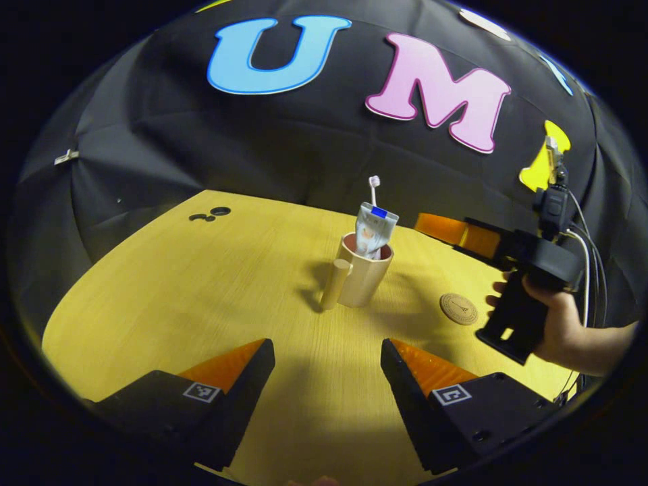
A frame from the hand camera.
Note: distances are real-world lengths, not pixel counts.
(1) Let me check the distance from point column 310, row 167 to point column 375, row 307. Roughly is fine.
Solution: 16 in
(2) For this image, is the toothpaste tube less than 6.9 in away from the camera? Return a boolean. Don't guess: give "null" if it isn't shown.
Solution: False
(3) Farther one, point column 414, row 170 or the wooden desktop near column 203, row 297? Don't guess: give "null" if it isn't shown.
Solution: Point column 414, row 170
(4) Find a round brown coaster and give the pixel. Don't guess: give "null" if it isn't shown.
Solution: column 457, row 308
